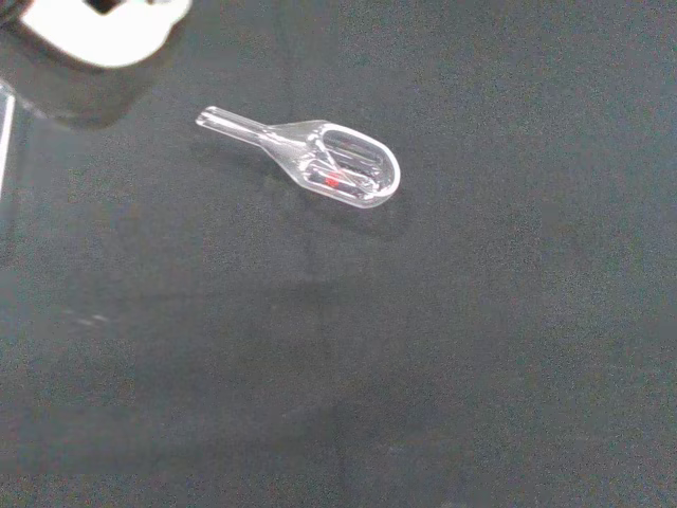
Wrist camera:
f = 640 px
The surface at (x=646, y=283) further away than the surface at (x=128, y=333)? Yep
What's the length of the vector from the surface at (x=128, y=333) to the surface at (x=600, y=361) in meters? 0.23 m
what depth is the surface at (x=305, y=97) at
I need it in meters. 0.37 m
If you stretched a string from the surface at (x=305, y=97) straight to the surface at (x=384, y=88), how long would it be in meters? 0.05 m
